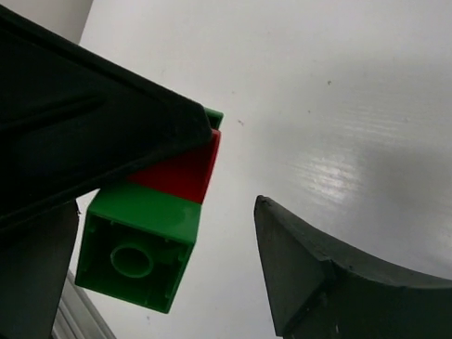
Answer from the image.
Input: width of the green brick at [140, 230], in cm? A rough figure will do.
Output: 3 cm
